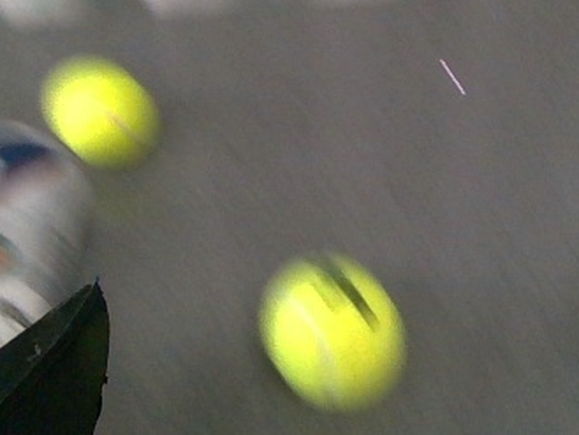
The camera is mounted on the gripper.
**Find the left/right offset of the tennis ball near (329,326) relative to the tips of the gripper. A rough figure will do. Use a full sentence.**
The lateral move that lines the hand up with the tennis ball near (329,326) is 1 cm left.

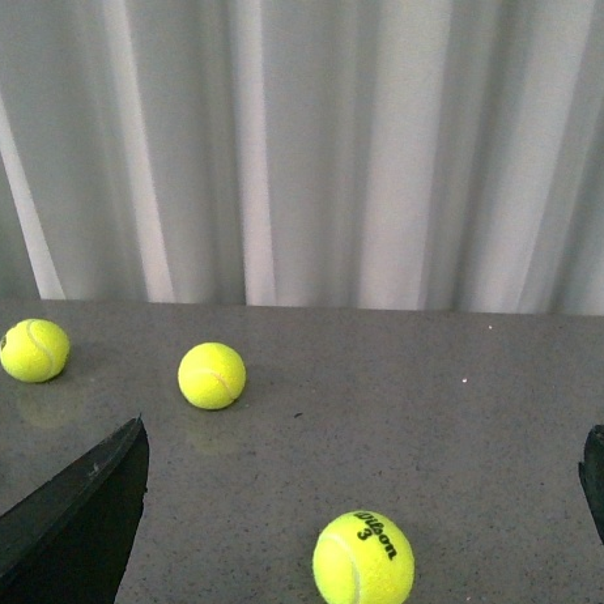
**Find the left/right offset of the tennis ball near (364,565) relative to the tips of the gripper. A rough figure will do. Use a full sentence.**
The lateral move that lines the hand up with the tennis ball near (364,565) is 2 cm right.

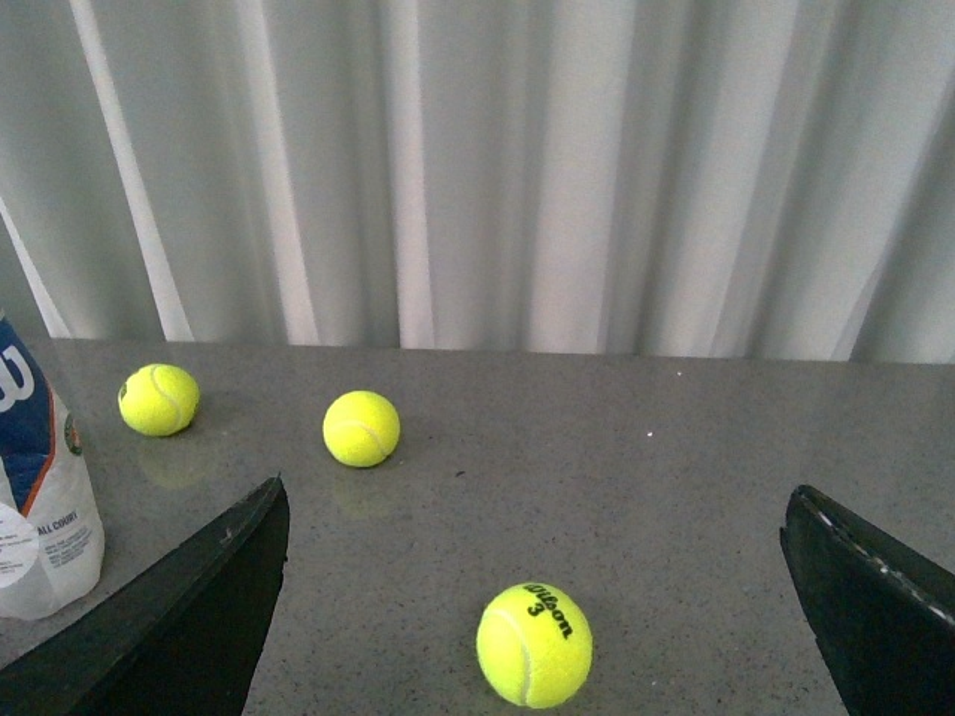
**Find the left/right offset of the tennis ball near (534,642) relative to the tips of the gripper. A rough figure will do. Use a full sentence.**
The lateral move that lines the hand up with the tennis ball near (534,642) is 2 cm right.

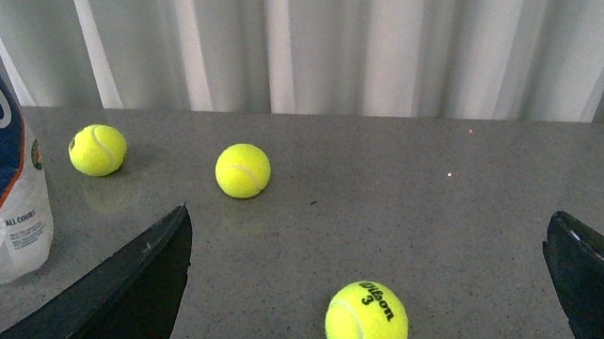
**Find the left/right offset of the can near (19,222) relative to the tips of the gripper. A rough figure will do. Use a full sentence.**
The lateral move that lines the hand up with the can near (19,222) is 27 cm left.

